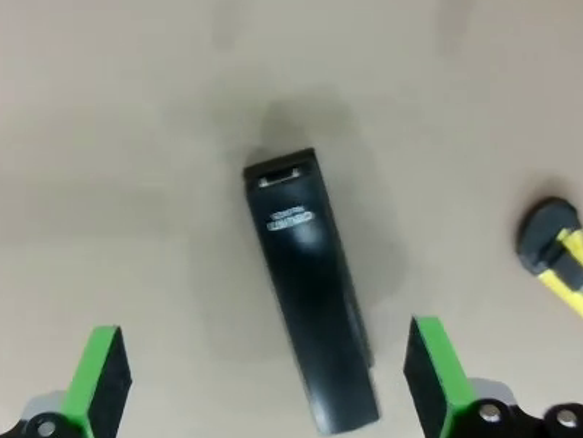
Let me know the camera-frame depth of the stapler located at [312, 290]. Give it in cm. 20.0cm.
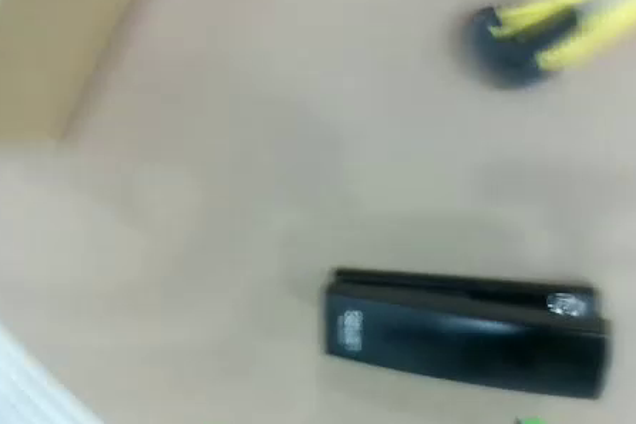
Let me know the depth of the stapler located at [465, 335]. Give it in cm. 18.8cm.
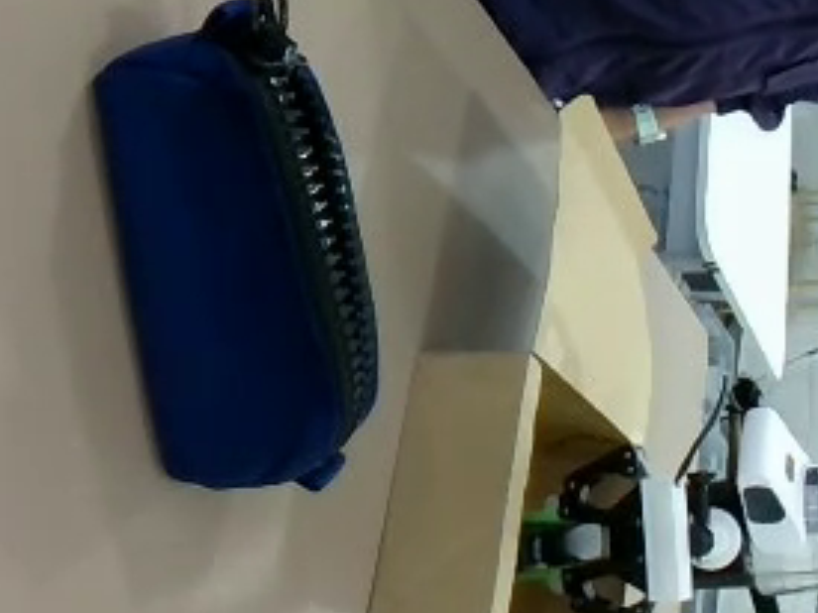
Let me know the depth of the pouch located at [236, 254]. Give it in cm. 46.0cm.
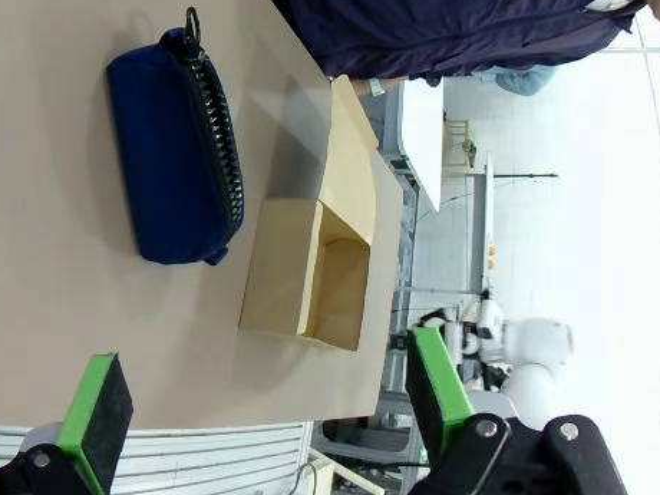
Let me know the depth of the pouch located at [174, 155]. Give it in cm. 46.1cm.
